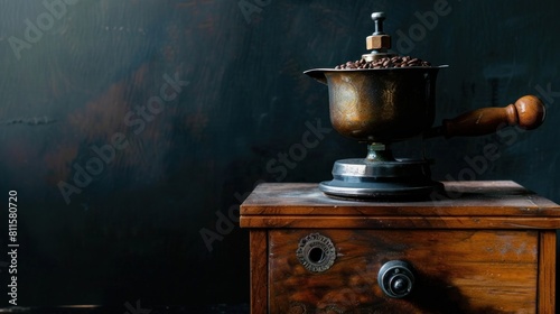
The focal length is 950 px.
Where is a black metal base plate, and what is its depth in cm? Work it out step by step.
Pixel: (380, 181)
Edge pixels: (319, 184), (440, 183)
Span in the image = √((440 − 319)² + (184 − 183)²) = 121 px
Actual span ≈ 9.4 cm
Depth = focal length × actual span ÷ span in the image = 950 × 9.4 ÷ 121 = 73.8 cm
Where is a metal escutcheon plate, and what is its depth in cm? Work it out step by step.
Pixel: (316, 252)
Edge pixels: (299, 240), (332, 265)
Span in the image = √((332 − 299)² + (265 − 240)²) = 41 px
Actual span ≈ 3.1 cm
Depth = focal length × actual span ÷ span in the image = 950 × 3.1 ÷ 41 = 71.8 cm
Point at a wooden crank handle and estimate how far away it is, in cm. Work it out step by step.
Pixel: (494, 119)
Edge pixels: (428, 132), (544, 109)
Span in the image = √((544 − 428)² + (132 − 109)²) = 118 px
Actual span ≈ 9.4 cm
Depth = focal length × actual span ÷ span in the image = 950 × 9.4 ÷ 118 = 75.7 cm
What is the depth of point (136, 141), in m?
0.918
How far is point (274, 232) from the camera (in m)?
0.721
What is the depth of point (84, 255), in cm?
92.2
